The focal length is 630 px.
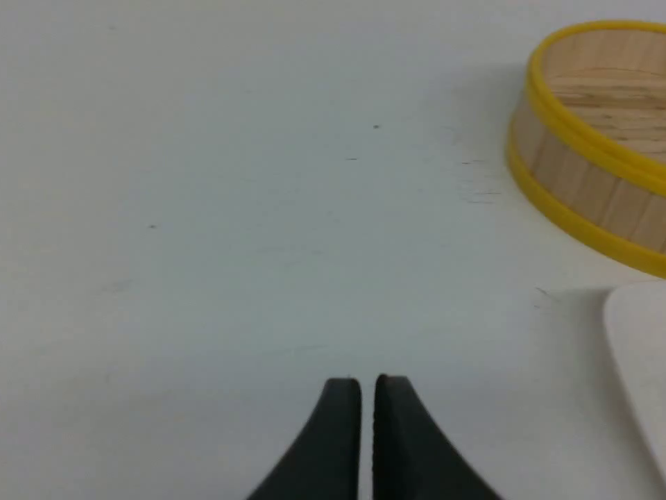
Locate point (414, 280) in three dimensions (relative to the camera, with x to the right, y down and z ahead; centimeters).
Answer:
(4.6, 1.7, 35.5)

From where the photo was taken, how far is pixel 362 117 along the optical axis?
48.0 centimetres

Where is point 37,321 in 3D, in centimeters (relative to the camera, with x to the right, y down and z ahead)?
(-14.6, 3.5, 31.3)

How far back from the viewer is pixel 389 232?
0.383m

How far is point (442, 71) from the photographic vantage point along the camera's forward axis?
545mm

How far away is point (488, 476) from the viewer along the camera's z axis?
26.9cm

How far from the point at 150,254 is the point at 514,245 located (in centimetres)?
21.6

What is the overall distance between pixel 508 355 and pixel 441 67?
1.035 feet

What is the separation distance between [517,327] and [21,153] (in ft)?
1.073

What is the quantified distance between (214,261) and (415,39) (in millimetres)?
343

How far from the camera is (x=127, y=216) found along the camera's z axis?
37.6 centimetres

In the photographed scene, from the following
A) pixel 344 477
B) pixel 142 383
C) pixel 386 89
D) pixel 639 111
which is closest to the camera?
pixel 344 477

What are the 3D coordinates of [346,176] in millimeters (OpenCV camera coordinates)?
(9, -50, 423)

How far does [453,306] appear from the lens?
1.123 feet

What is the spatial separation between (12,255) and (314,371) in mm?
179

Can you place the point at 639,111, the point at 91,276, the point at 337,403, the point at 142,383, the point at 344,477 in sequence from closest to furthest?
the point at 344,477, the point at 337,403, the point at 142,383, the point at 91,276, the point at 639,111

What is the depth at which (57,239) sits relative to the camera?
356 mm

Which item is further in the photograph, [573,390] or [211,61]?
[211,61]

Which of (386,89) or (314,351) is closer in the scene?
(314,351)

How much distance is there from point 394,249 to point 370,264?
0.069ft

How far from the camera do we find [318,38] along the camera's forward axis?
1.875 ft

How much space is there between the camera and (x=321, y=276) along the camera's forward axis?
0.352 m

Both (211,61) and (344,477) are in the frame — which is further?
(211,61)
